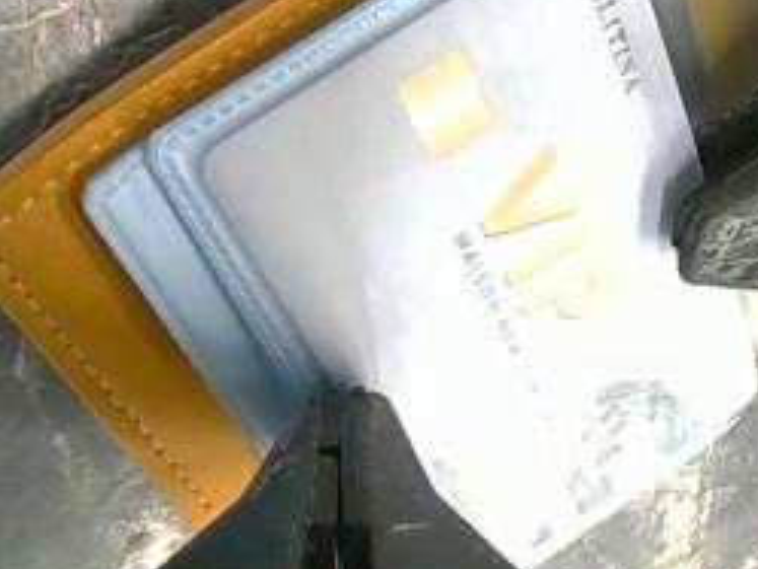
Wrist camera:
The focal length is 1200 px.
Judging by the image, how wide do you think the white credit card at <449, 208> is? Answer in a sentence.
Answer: I'd put it at 5.4 centimeters.
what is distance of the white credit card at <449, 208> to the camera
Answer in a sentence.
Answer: I'd estimate 14.1 centimeters.
